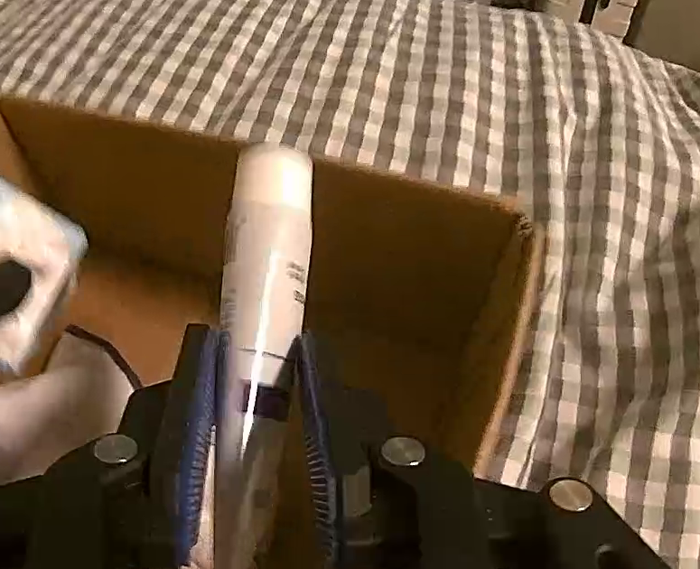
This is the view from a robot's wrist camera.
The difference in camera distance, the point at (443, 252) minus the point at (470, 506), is 11.5 centimetres.
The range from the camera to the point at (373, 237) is 19.1 centimetres.
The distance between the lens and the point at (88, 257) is 27.8 centimetres.
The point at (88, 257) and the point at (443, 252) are 19.5 centimetres apart.
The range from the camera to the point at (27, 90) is 33.5 centimetres.
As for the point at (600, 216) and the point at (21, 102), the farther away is the point at (600, 216).
